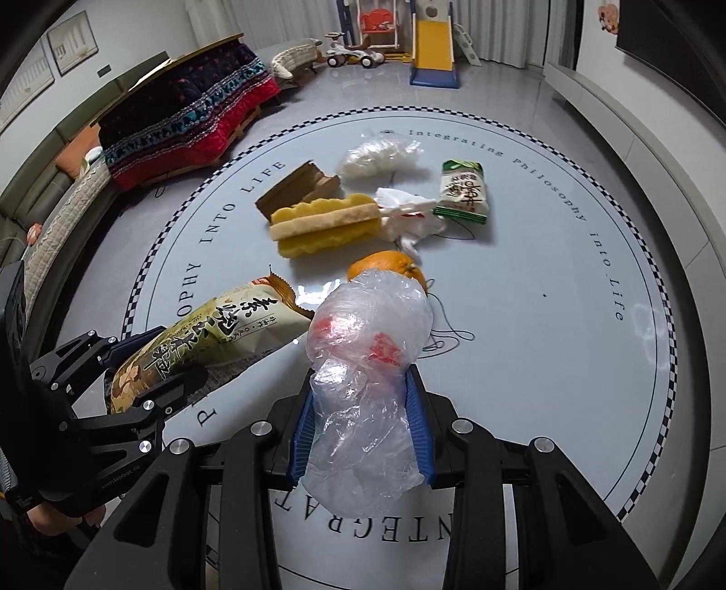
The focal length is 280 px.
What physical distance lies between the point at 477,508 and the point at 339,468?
2.52 inches

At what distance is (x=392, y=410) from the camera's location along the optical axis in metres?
0.104

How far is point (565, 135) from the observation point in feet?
3.798

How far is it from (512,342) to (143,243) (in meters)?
1.516

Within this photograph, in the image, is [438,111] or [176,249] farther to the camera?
[438,111]

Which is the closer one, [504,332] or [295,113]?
[504,332]

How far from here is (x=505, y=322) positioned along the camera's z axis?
23.6cm

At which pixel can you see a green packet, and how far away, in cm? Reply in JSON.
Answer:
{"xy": [463, 193], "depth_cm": 26.3}

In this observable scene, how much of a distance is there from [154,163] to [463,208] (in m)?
1.676

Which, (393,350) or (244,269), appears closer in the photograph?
(393,350)

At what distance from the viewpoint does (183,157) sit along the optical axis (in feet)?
3.578

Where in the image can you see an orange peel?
(386, 266)

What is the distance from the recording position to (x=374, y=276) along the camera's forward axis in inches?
5.45

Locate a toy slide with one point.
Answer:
[434, 55]

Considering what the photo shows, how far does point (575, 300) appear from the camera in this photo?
0.235m

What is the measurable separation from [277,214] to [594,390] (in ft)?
1.179

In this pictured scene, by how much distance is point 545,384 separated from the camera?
20.3 centimetres

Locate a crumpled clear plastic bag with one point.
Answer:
(368, 363)

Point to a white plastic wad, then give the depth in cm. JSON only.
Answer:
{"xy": [379, 157], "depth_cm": 31.8}

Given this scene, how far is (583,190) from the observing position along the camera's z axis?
312 mm

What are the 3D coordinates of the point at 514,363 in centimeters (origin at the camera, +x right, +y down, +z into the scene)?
(13.5, 5.1, 21.7)

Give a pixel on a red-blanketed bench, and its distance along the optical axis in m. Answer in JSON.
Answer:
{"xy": [191, 123], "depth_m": 0.892}

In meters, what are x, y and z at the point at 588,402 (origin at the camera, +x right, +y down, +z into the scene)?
(0.213, 0.091, 0.185)
